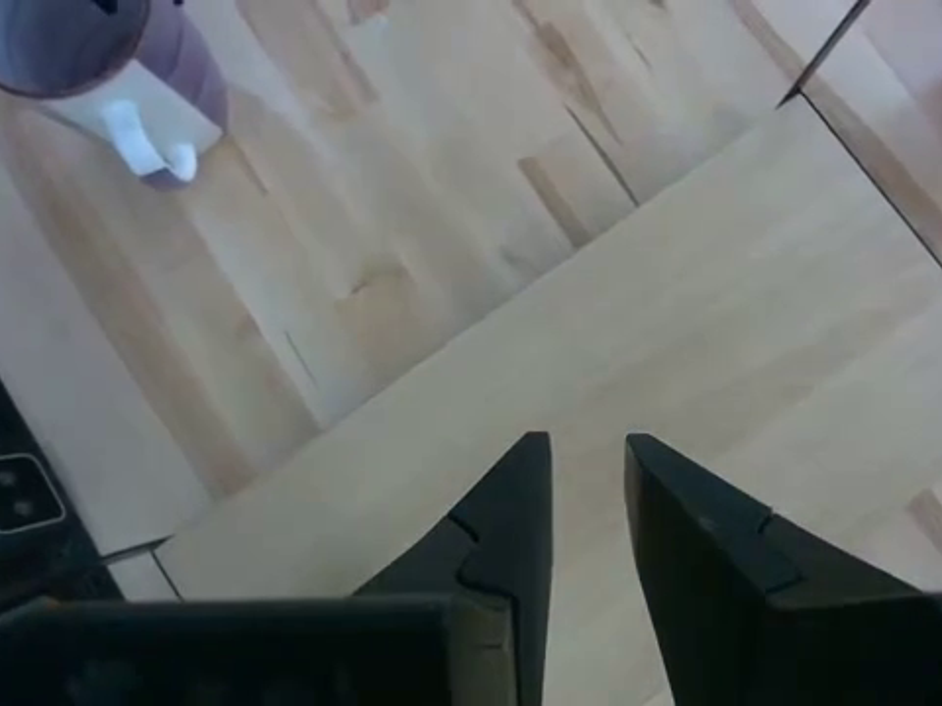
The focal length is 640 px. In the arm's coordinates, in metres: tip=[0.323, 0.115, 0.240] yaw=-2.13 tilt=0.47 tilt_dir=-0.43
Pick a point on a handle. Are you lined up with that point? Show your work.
Handle: pixel (120, 114)
Where the gripper would land: (589, 433)
Gap right in the image: about -0.217 m
Gap up in the image: about 0.146 m
Image right, in the arm's axes = (cos(yaw), sin(yaw)) = (cos(-2.13), sin(-2.13)) = (-0.531, -0.848)
Image up, in the arm's axes = (-sin(yaw), cos(yaw)) = (0.848, -0.531)
Move = gap right * image right + gap up * image up = -0.217 * (-0.531, -0.848) + 0.146 * (0.848, -0.531) = (0.239, 0.106) m
New position = tip + move = (0.323, 0.115) + (0.239, 0.106) = (0.562, 0.221) m
Distance to move = sqrt(0.239^2 + 0.106^2) = 0.261 m
Lined up (within 0.02 m)? 0.261 >= 0.02, so no
